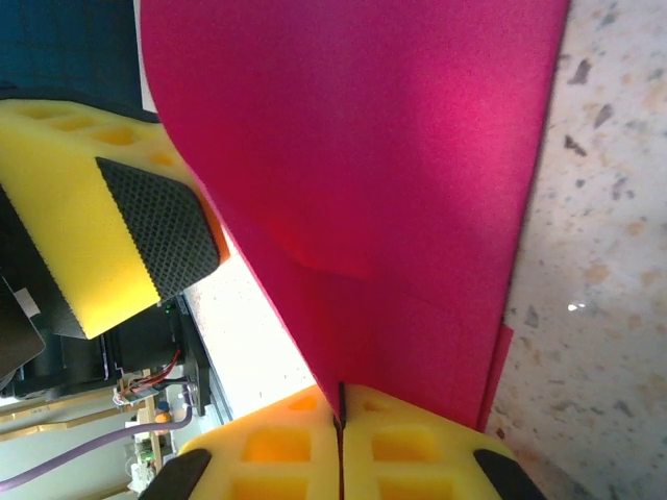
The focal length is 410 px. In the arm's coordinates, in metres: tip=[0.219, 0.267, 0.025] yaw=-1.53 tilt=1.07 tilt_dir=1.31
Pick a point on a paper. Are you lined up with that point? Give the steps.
Paper: pixel (365, 156)
Where the gripper would land if lowered vertically: (399, 386)
Gap right in the picture ≈ -0.001 m
Gap up in the picture ≈ 0.056 m
Picture right, in the arm's axes = (cos(yaw), sin(yaw)) = (cos(-1.53), sin(-1.53)) = (0.041, -0.999)
Picture up, in the arm's axes = (-sin(yaw), cos(yaw)) = (0.999, 0.041)
Move = gap right × picture right + gap up × picture up = -0.001 × (0.041, -0.999) + 0.056 × (0.999, 0.041) = (0.056, 0.003) m
Target = tip + move = (0.219, 0.267) + (0.056, 0.003) = (0.275, 0.270) m
Length of the move = √(0.056² + 0.003²) = 0.056 m
Lined up (within 0.02 m)? 0.056 ≥ 0.02, so no
